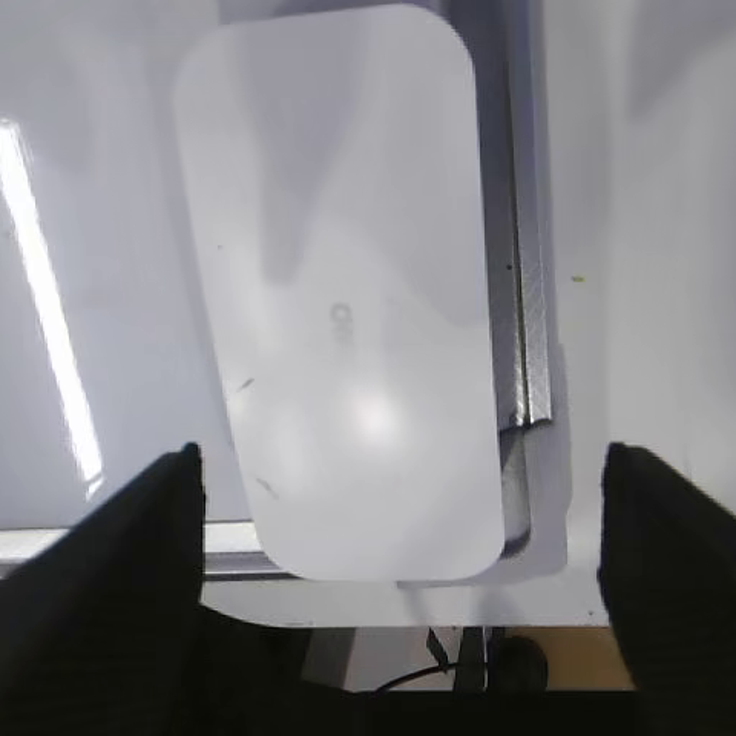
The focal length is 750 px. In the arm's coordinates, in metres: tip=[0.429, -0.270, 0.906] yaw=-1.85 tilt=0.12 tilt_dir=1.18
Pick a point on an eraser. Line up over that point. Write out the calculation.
Eraser: at (341, 293)
Going straight down, the gripper lands at: (418, 379)
Gap right in the picture ≈ -0.017 m
Gap up in the picture ≈ 0.018 m
Picture right, in the arm's axes = (cos(yaw), sin(yaw)) = (cos(-1.85), sin(-1.85)) = (-0.276, -0.961)
Picture up, in the arm's axes = (-sin(yaw), cos(yaw)) = (0.961, -0.276)
Move = gap right × picture right + gap up × picture up = -0.017 × (-0.276, -0.961) + 0.018 × (0.961, -0.276) = (0.022, 0.011) m
Goal = tip + move = (0.429, -0.270) + (0.022, 0.011) = (0.451, -0.259) m
Length of the move = √(0.022² + 0.011²) = 0.025 m
Lined up before moving (within 0.02 m)? 0.025 ≥ 0.02, so no
